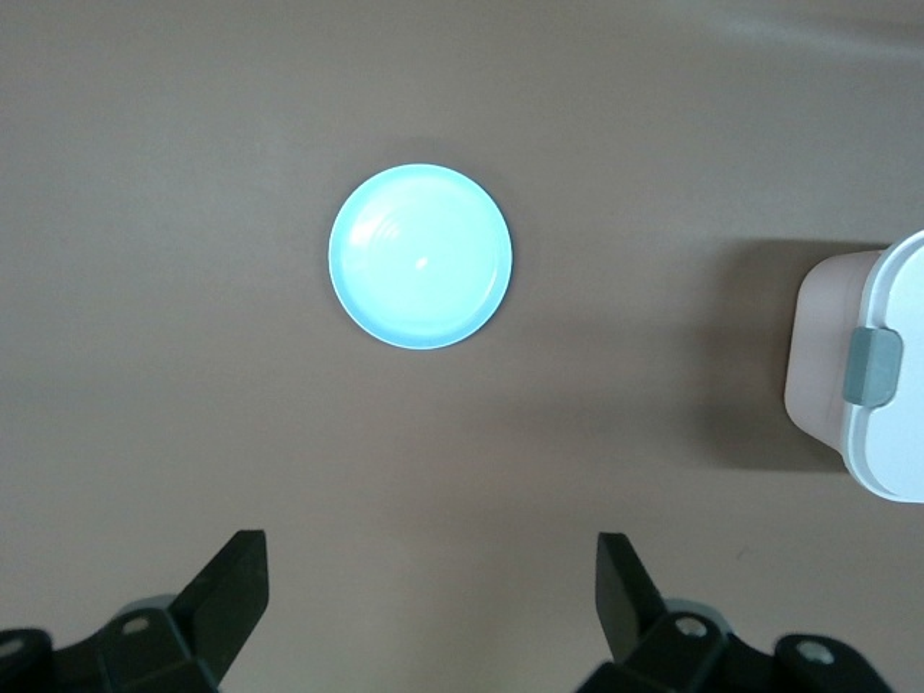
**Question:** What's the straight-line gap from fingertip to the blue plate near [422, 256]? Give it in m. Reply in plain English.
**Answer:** Right now, the blue plate is 0.449 m from the gripper tips.

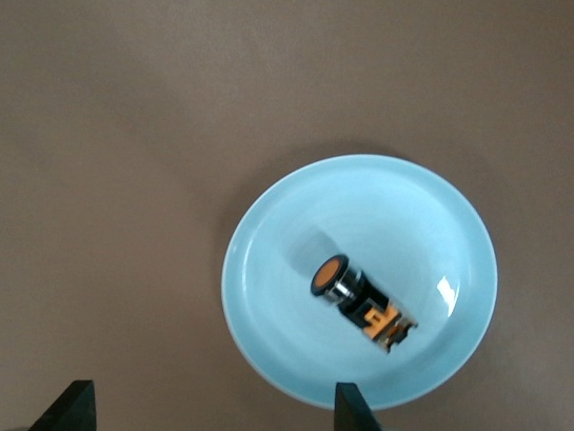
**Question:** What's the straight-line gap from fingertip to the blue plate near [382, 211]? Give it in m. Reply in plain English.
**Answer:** Right now, the blue plate is 0.183 m from the gripper tips.

